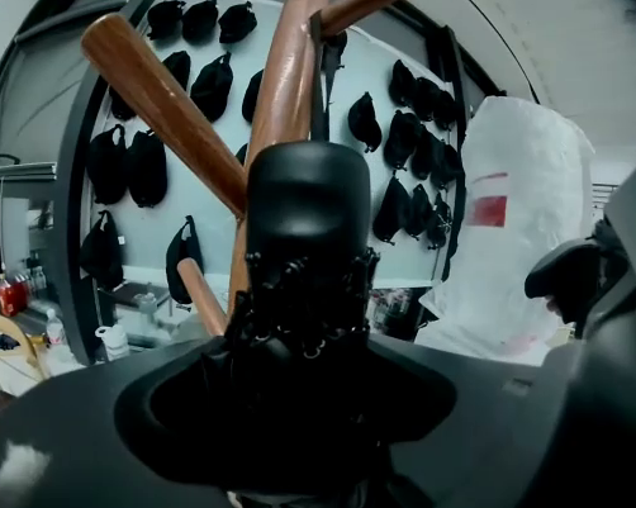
### What's the extra depth of point (426, 275) beyond point (455, 171), in millimetres? Number only.
169

### Is point (381, 158) farther from the camera than point (117, 204), or is it the other way around?
point (381, 158)

### Next: point (399, 90) or point (123, 203), which is closer to the camera?
point (123, 203)

